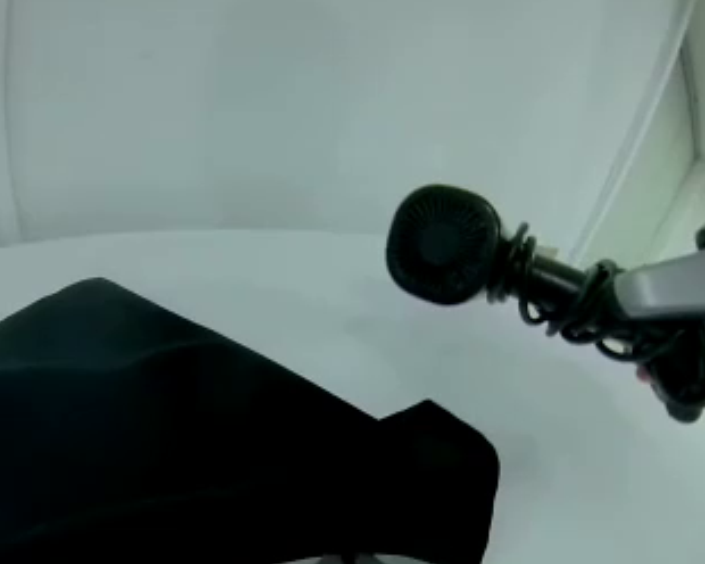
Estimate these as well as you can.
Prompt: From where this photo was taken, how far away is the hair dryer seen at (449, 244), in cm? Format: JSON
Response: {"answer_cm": 20.9}

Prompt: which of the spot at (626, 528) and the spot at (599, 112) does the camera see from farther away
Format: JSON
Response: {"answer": "spot at (599, 112)"}

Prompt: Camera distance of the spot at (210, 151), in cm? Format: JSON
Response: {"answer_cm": 48.1}

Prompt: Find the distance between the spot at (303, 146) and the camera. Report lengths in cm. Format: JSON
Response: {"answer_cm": 56.6}

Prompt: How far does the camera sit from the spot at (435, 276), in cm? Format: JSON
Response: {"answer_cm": 21.4}

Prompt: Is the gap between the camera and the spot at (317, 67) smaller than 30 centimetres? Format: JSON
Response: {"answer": false}

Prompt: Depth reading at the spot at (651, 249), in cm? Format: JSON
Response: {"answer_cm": 307.2}

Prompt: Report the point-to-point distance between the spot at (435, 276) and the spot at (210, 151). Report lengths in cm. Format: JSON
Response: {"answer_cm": 41.1}

